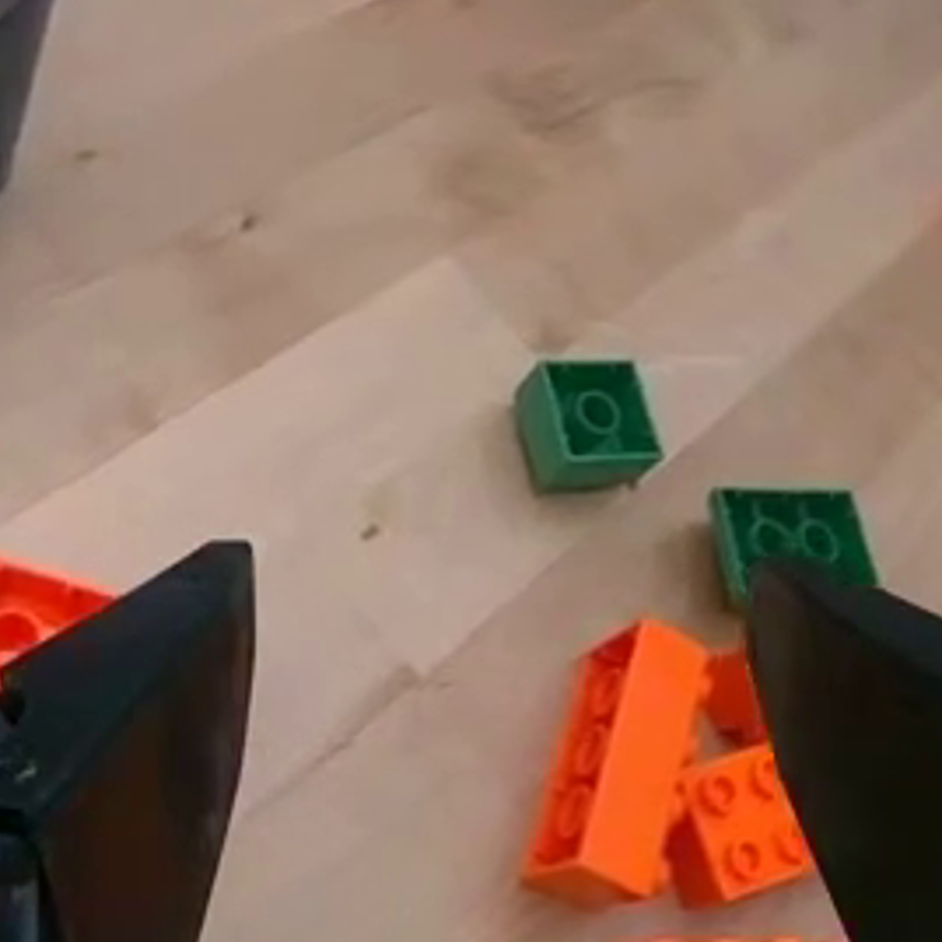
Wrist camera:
Planning a pinch grasp on the green brick at x=579, y=400: how wide is it, in cm? Number only. 4
Which is at a greater distance from the camera, the green brick at x=579, y=400 or the orange brick at x=737, y=838? green brick
Estimate the distance that separates the orange brick at x=737, y=838 and the green brick at x=579, y=400. Report lengths in cm. Number only. 12
